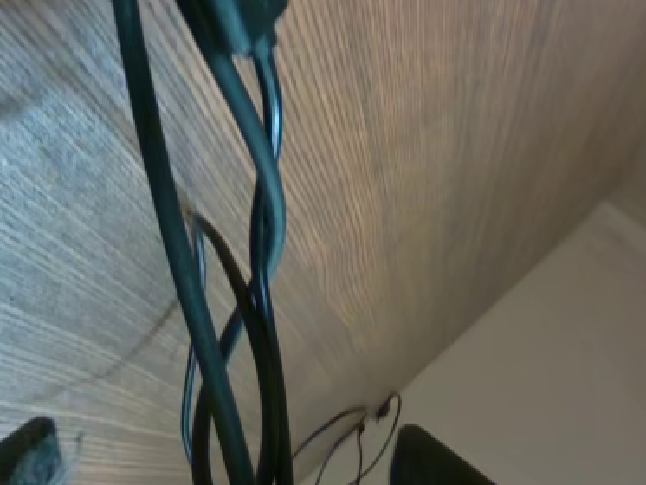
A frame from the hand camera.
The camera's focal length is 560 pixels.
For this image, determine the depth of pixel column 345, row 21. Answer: 18.0 centimeters
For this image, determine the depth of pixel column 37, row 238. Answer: 14.6 centimeters
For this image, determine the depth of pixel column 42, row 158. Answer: 13.0 centimeters
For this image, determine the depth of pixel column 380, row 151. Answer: 25.7 centimeters
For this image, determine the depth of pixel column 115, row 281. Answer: 18.3 centimeters
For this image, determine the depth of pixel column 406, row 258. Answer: 38.7 centimeters
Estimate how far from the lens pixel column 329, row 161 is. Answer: 23.1 centimeters
